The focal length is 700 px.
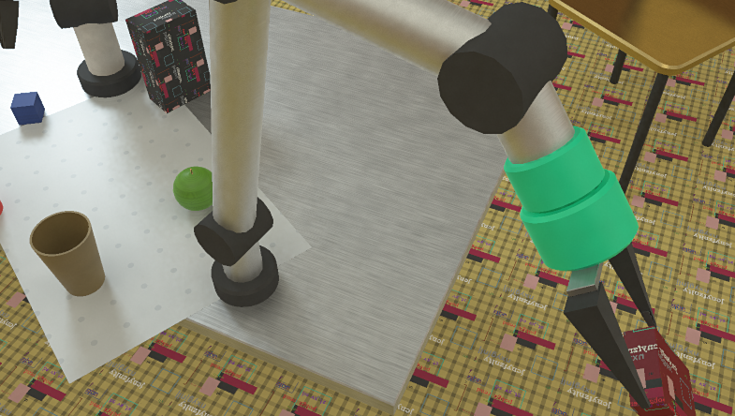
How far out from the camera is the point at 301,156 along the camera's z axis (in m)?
1.189

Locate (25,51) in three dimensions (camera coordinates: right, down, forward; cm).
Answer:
(-69.7, -32.0, 141.2)

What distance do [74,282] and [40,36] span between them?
723 mm

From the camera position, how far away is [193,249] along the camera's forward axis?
1052 mm

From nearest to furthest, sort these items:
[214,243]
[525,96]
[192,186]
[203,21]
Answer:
[525,96], [214,243], [192,186], [203,21]

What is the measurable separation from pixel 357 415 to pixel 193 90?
80.6 cm

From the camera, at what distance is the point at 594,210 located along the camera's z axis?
20.84 inches

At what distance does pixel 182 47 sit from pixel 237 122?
22.35 inches

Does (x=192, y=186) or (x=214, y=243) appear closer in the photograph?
(x=214, y=243)

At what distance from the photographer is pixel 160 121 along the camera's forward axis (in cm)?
125.6

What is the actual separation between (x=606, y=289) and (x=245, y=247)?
1.203 metres

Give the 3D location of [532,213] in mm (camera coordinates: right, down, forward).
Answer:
(132, 4, 562)

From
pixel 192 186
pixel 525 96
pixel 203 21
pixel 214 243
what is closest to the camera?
pixel 525 96

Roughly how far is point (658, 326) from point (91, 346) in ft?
4.430

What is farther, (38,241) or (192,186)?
(192,186)

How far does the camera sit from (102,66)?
50.24 inches

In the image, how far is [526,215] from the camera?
1.851ft

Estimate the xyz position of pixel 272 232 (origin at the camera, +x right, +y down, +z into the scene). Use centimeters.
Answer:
(-14.6, 3.8, 107.3)

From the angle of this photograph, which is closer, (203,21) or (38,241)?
(38,241)

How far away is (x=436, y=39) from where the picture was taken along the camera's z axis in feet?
1.708

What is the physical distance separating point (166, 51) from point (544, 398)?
110.9cm

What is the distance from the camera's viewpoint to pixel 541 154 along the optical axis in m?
0.531

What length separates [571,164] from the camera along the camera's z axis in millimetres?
526
